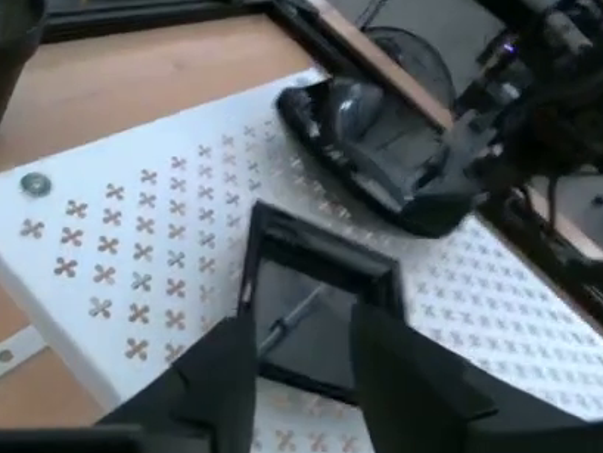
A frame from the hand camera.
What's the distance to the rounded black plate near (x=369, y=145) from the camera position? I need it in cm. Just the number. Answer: 22.4
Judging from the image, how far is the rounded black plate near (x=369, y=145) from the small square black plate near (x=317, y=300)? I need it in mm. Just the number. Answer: 93
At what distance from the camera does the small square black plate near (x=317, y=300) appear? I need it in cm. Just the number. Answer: 16.0
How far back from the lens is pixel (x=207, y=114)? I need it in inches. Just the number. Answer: 8.4
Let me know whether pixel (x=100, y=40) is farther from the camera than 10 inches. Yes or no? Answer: yes
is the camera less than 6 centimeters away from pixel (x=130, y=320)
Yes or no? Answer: no
